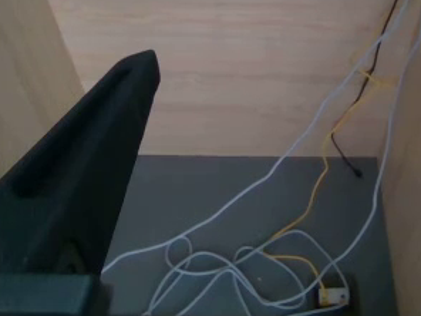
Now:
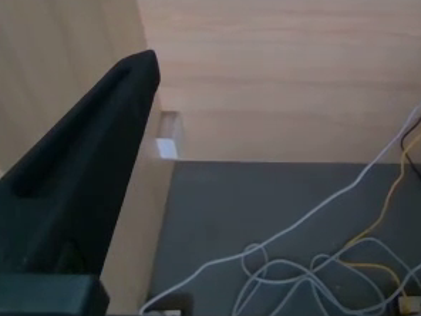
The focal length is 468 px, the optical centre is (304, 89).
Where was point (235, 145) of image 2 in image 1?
[167, 138]
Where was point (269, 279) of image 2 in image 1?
[191, 271]
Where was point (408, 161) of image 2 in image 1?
[339, 154]
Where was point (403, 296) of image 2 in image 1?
[321, 288]
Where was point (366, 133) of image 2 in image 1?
[295, 125]
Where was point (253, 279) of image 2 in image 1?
[175, 271]
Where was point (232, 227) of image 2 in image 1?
[159, 218]
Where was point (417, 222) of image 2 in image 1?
[345, 215]
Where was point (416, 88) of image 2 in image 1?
[336, 81]
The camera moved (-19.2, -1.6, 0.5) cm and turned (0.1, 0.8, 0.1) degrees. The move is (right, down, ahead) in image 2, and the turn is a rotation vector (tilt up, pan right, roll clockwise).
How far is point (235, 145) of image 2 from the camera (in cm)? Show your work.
Same point in image 1: (167, 138)
Lens distortion: small
Without the rotation = (167, 138) rotated by (-0.1, -0.8, -0.1) degrees = (160, 139)
Shift in x = 160 - 235 = -75 px
Pixels from centre = 160 - 304 = -144 px
Depth = (focal length * move right - pixels from centre * move ahead) / shift = (468 * (-19.2) - (-144) * 0.5) / (-75) = (-8985.6 - (-72)) / (-75) = -8913.6 / (-75) = 118.8 cm
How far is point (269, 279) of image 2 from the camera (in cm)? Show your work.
Same point in image 1: (191, 271)
Lens distortion: small
Without the rotation = (191, 271) rotated by (-0.1, -0.8, -0.1) degrees = (184, 273)
Shift in x = 184 - 269 = -85 px
Pixels from centre = 184 - 304 = -120 px
Depth = (focal length * move right - pixels from centre * move ahead) / shift = (468 * (-19.2) - (-120) * 0.5) / (-85) = (-8985.6 - (-60)) / (-85) = -8925.6 / (-85) = 105.0 cm
